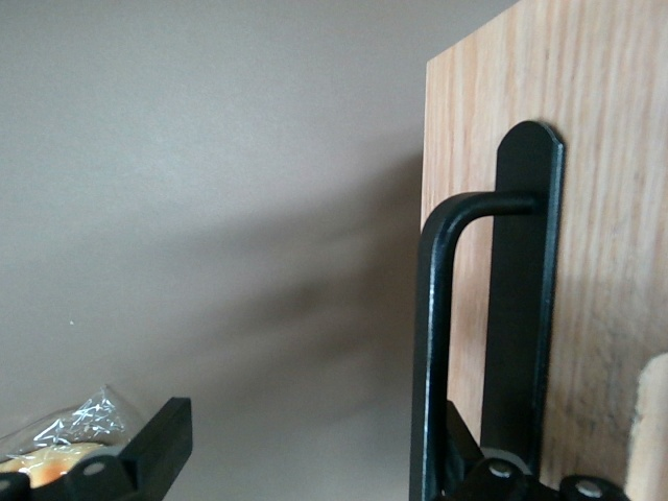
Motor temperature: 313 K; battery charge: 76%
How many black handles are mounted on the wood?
Just one.
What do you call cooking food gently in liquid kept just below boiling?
Simmering.
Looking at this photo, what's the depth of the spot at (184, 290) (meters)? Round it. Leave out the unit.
0.35
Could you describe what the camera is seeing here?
A pale wooden panel with a black metal handle stands on the right, in front of a plain grey surface with soft shadows on it. Dark gripper parts poke in along the bottom edge, and something bread-coloured in clear plastic sits in the lower left corner.
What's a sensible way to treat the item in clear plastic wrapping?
Hold it lightly so that you don't squash what's inside or tear the wrapping.
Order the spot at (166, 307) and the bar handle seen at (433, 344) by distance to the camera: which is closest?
bar handle seen at (433, 344)
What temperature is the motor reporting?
The motor is reporting a temperature of 313 K.
